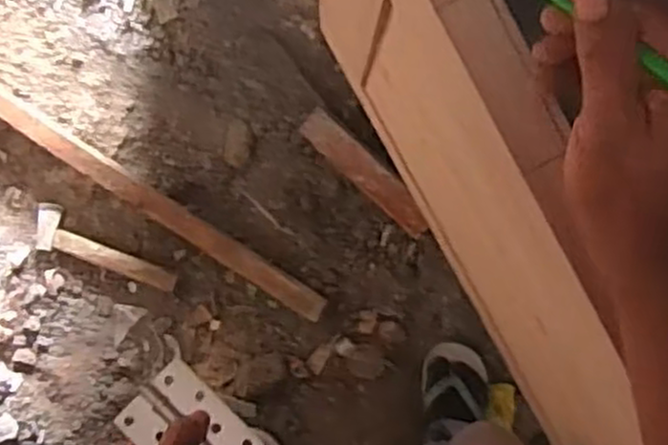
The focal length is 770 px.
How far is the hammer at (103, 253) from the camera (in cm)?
141.9
